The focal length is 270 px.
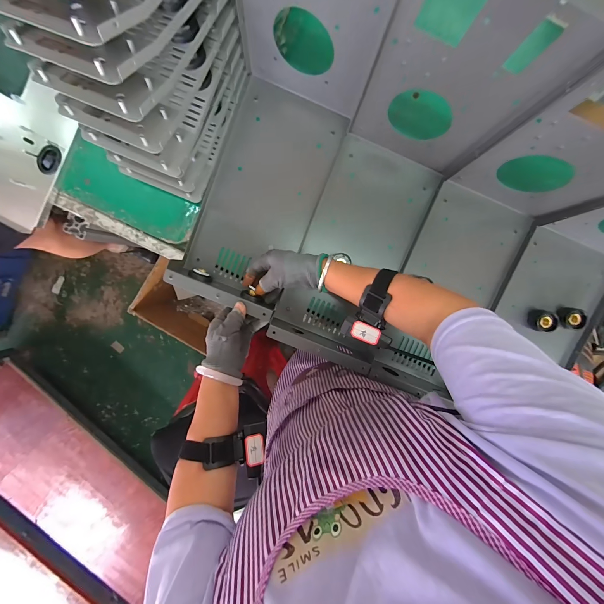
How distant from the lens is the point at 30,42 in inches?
10.77

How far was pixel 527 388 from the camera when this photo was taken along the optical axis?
0.666ft

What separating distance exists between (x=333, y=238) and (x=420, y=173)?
0.185 meters

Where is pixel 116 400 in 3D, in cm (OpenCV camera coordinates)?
(-86.7, 45.9, 128.1)

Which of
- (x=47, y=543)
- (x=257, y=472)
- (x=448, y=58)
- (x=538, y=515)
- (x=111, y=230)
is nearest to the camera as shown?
(x=538, y=515)

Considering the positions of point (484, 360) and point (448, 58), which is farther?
point (448, 58)

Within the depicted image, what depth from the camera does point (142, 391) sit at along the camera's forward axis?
1.284 meters

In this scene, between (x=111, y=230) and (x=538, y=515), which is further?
(x=111, y=230)

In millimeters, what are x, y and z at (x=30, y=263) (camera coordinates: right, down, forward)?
(-1200, -172, 1210)

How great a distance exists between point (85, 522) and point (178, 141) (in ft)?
5.344

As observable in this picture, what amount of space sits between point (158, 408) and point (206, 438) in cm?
112.2

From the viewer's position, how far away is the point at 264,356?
3.411 feet

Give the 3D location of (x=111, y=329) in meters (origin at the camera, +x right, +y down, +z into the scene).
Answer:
(-0.872, 0.127, 1.254)

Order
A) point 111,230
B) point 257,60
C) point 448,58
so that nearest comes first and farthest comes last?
point 448,58 < point 257,60 < point 111,230

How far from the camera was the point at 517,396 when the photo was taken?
0.201m

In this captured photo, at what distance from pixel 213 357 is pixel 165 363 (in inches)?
40.31

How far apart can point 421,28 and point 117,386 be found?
1554 mm

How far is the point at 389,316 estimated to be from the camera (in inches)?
13.72

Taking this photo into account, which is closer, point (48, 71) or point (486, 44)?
point (486, 44)

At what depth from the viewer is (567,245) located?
1.552 ft

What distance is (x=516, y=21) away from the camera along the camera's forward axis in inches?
9.34

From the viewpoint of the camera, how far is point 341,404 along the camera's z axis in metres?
0.390
